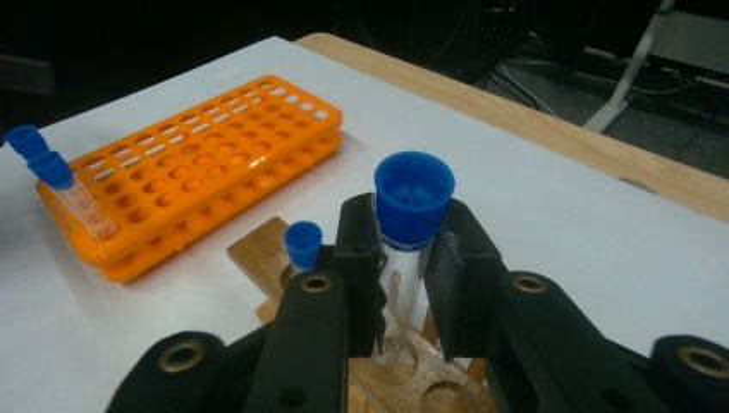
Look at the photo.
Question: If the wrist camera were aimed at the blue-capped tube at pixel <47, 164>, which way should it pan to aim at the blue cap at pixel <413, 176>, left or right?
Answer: Right

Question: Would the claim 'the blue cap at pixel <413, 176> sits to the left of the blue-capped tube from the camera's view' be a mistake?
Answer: Yes

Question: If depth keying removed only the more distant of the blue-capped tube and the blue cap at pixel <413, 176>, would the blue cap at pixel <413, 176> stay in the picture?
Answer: Yes

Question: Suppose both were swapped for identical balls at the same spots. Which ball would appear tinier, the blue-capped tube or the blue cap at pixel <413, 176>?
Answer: The blue-capped tube

